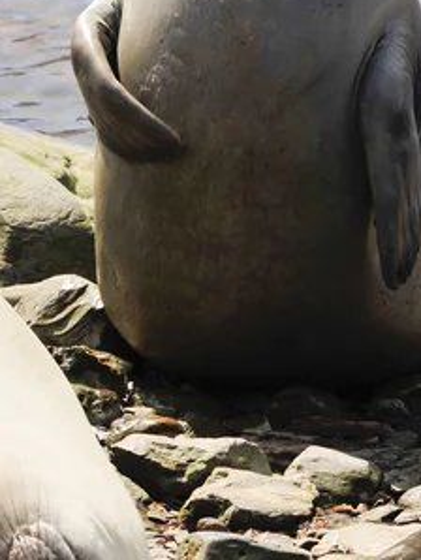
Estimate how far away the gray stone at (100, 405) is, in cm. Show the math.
Opposite edges: (72, 385), (121, 414)
Physical size: about 11.3 cm
Apparent size = sqrt((121 - 72)^2 + (414 - 385)^2) = 57 px
Focal length: about 5340 px
Distance = focal length * physical size / apparent size = 5340 * 11.3 / 57 = 1058.6 cm
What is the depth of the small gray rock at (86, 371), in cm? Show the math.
Opposite edges: (49, 351), (131, 373)
Physical size: about 17.4 cm
Apparent size = sqrt((131 - 49)^2 + (373 - 351)^2) = 85 px
Distance = focal length * physical size / apparent size = 5340 * 17.4 / 85 = 1093.1 cm
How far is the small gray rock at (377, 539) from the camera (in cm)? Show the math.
Opposite edges: (350, 527), (420, 527)
Physical size: about 12.2 cm
Apparent size = 420 - 350 = 70 px
Distance = focal length * physical size / apparent size = 5340 * 12.2 / 70 = 930.7 cm
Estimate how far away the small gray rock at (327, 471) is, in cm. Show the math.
Opposite edges: (290, 462), (378, 490)
Physical size: about 17.2 cm
Apparent size = sqrt((378 - 290)^2 + (490 - 462)^2) = 92 px
Distance = focal length * physical size / apparent size = 5340 * 17.2 / 92 = 998.3 cm
